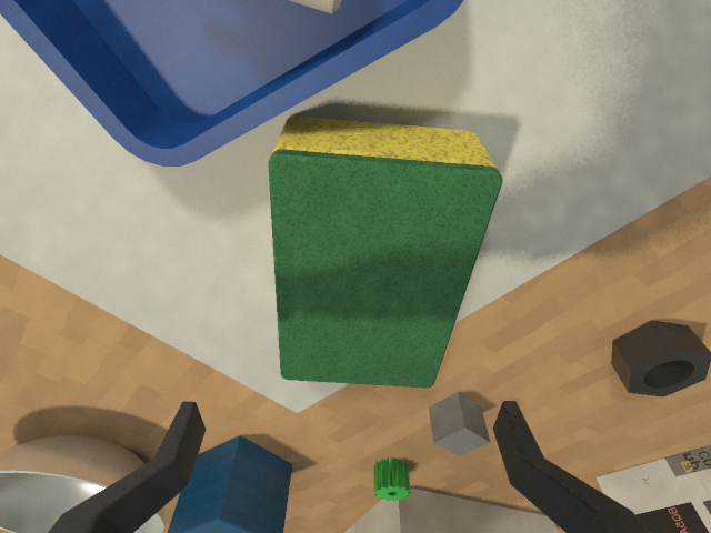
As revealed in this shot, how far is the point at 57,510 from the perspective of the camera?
13.07 inches

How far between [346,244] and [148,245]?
0.352 feet

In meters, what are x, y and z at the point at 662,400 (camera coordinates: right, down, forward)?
(0.203, 0.089, 0.266)

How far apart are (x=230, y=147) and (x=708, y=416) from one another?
351 millimetres

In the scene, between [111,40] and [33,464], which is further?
[33,464]

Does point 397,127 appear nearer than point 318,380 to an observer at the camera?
Yes

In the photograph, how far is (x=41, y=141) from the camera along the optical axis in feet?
0.52

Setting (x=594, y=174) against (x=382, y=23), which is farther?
(x=594, y=174)

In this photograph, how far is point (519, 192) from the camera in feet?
0.56

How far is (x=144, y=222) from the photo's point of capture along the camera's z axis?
0.18 metres

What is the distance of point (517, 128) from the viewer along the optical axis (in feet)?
0.51

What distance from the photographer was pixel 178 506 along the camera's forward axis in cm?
29.1

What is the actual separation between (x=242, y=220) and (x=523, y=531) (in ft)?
1.25

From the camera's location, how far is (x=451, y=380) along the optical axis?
25.5 centimetres

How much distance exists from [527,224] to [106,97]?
0.17 metres

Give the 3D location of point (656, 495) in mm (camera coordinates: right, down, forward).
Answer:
(227, 173, 303)

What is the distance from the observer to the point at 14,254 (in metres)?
0.20
